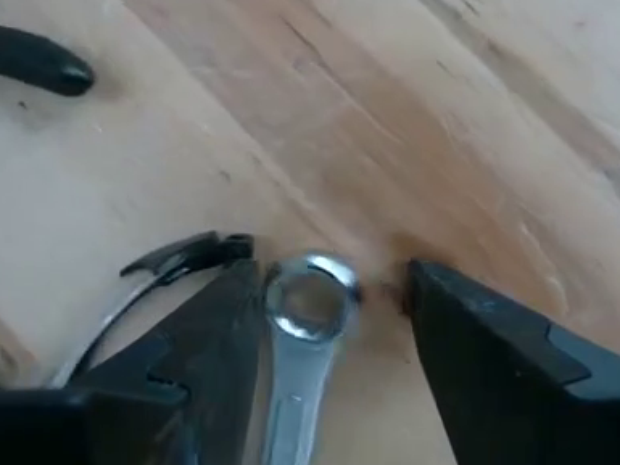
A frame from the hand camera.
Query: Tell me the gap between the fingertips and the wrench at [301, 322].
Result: 1.3 cm
